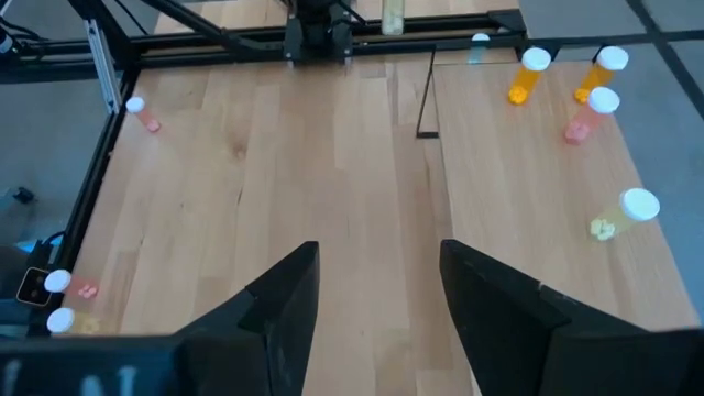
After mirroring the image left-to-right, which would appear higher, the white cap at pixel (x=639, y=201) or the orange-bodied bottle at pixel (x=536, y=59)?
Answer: the orange-bodied bottle
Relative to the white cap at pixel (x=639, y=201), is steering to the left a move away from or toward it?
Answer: away from
